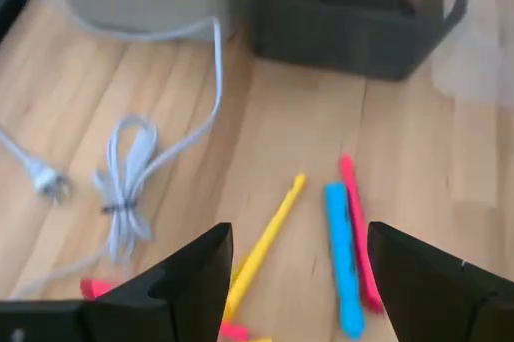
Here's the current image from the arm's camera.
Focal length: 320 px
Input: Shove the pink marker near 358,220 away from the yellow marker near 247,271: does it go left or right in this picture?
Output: Right
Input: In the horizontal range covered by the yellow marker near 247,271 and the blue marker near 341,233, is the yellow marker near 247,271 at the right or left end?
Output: Left
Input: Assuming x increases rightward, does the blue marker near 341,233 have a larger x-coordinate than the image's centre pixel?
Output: Yes
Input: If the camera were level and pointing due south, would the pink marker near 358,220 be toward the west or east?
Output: West
